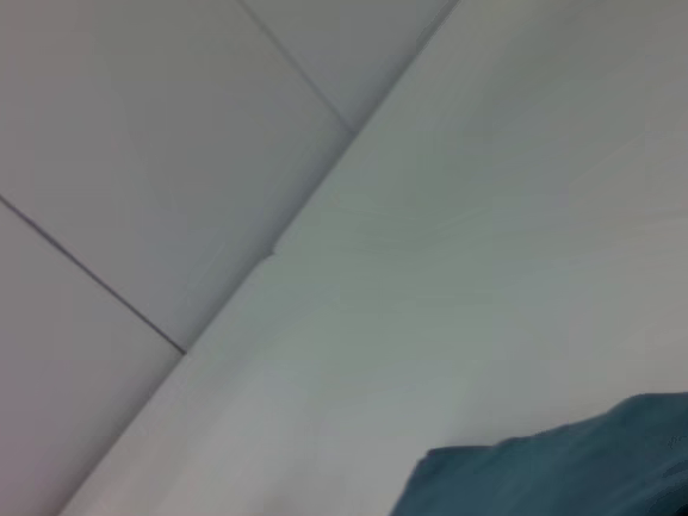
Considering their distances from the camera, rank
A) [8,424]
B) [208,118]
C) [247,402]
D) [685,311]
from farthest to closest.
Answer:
[208,118], [8,424], [247,402], [685,311]

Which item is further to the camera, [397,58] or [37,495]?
[397,58]

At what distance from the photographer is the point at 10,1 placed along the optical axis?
2.507 feet

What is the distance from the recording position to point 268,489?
0.541 meters

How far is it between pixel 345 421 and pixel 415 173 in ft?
1.057

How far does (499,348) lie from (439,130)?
38.9cm

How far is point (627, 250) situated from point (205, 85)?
58.9 cm

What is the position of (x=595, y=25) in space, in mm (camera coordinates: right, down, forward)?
(245, -227, 714)

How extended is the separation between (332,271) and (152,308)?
244 millimetres

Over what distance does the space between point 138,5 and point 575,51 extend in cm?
48.5

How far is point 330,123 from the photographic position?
983 mm

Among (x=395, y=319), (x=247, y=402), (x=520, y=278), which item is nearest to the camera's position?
(x=520, y=278)

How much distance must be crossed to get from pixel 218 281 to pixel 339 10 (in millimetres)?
403

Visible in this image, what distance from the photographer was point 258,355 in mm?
716

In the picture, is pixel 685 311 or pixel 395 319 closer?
pixel 685 311

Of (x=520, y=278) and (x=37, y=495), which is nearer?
(x=520, y=278)

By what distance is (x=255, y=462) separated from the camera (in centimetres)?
57.8

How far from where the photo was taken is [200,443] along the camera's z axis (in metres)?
0.667

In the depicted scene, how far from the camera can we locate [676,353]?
370 mm

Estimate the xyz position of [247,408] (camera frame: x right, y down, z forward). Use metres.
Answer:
(-0.088, 0.136, 0.655)

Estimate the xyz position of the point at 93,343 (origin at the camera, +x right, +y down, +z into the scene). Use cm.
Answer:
(-28.0, 9.6, 81.4)

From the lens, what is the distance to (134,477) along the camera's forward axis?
716mm

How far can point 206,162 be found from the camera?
884 millimetres
